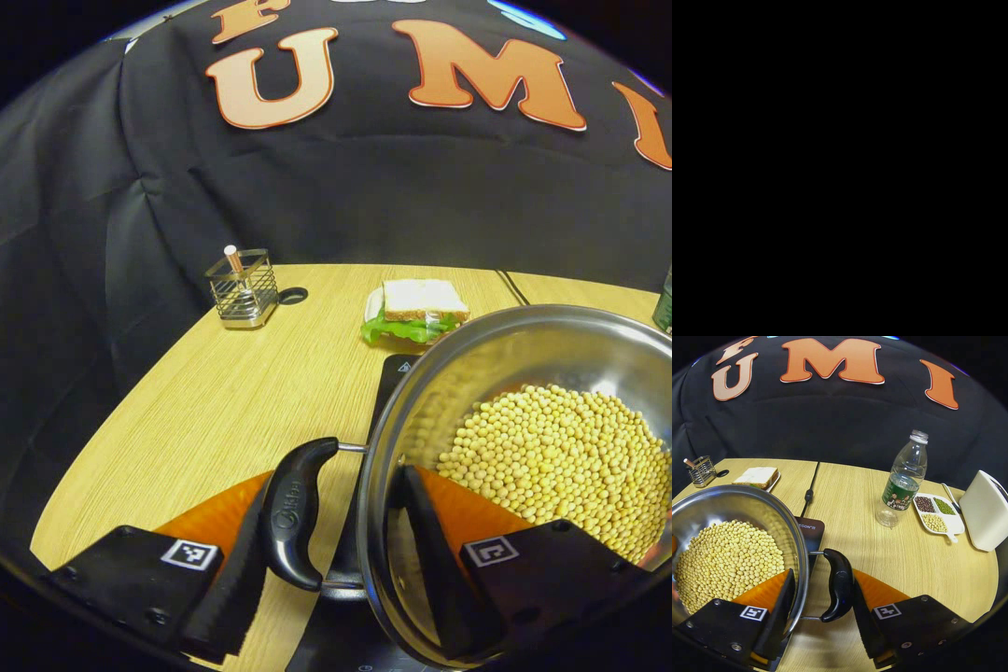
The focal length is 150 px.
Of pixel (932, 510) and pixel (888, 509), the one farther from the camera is pixel (932, 510).
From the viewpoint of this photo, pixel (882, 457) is 59 centimetres away.
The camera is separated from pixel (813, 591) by 20 centimetres.
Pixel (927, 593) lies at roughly 20 centimetres from the camera.
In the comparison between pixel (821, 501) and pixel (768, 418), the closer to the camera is pixel (821, 501).
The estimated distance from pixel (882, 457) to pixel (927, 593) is 56 centimetres.
